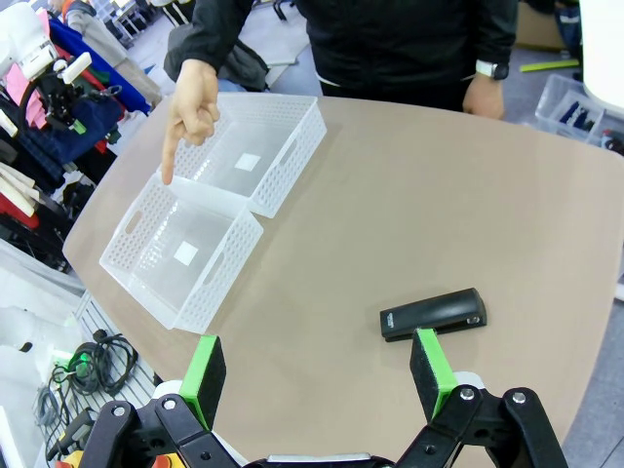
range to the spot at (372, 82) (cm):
66.0
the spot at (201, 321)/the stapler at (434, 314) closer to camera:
stapler at (434, 314)
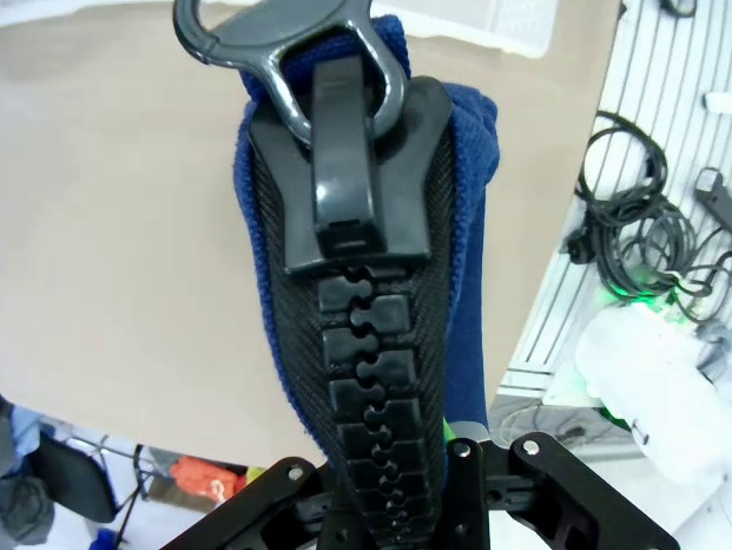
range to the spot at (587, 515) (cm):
7.4
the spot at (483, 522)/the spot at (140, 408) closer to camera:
spot at (483, 522)
